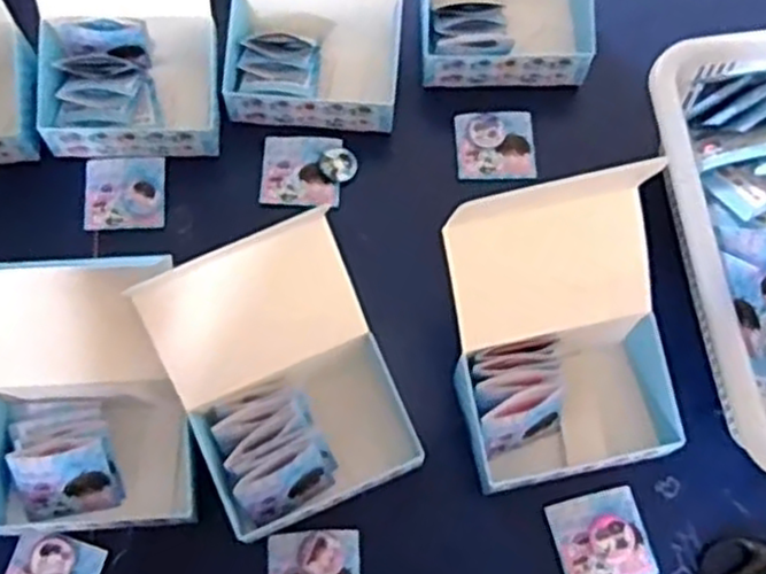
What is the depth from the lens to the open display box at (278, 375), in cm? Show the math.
Edge pixels: (223, 247), (337, 505)
Real size parallel to the image plane ≈ 20.5 cm
Size in the image = √((337 - 223)² + (505 - 247)²) = 282 px
Focal length ≈ 820 px
Depth = focal length × real size / size in the image = 820 × 20.5 / 282 = 59.6 cm
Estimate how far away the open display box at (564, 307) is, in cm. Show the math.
Edge pixels: (551, 183), (575, 476)
Real size parallel to the image plane ≈ 21.4 cm
Size in the image = √((575 - 551)² + (476 - 183)²) = 294 px
Depth = focal length × real size / size in the image = 820 × 21.4 / 294 = 59.7 cm
